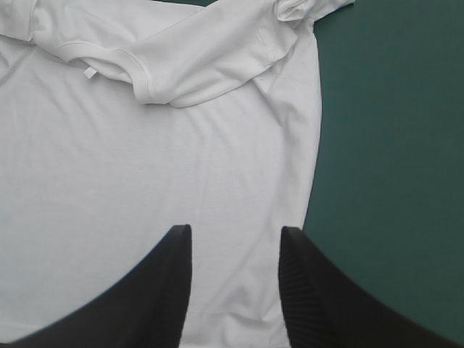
Checking alignment with the T-shirt at (154, 116): does the arm go left or right? It's left for the T-shirt at (154, 116).
How far should I advance the hand so its fingertips are level with the T-shirt at (154, 116)? 13.5 inches in the pointing direction.
